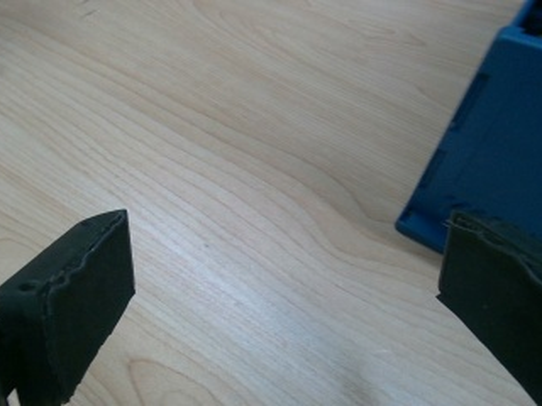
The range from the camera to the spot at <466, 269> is 0.086 metres.
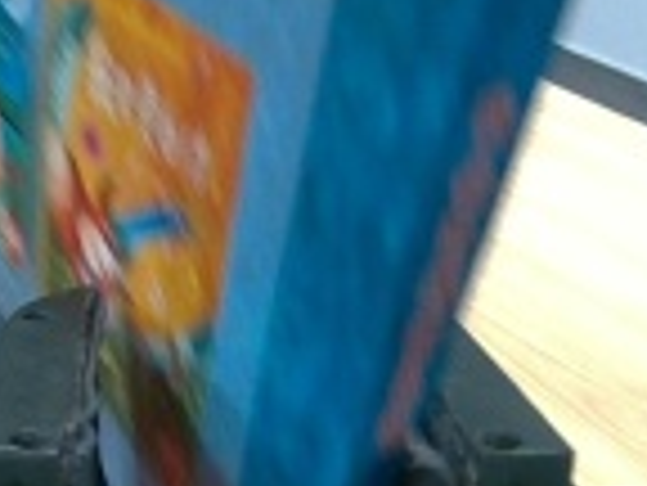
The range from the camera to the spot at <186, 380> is 0.091 metres.
